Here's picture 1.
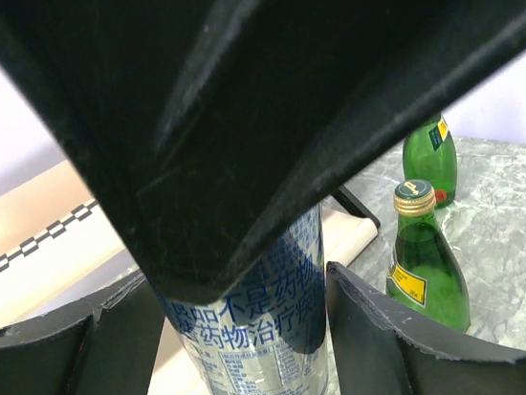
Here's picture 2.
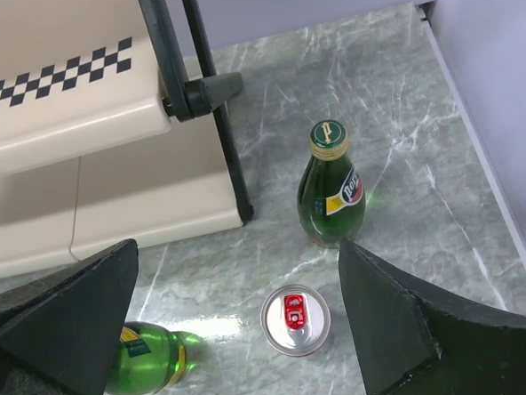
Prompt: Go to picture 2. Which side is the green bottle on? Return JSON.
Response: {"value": "left"}

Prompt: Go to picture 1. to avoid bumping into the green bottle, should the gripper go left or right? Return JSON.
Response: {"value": "left"}

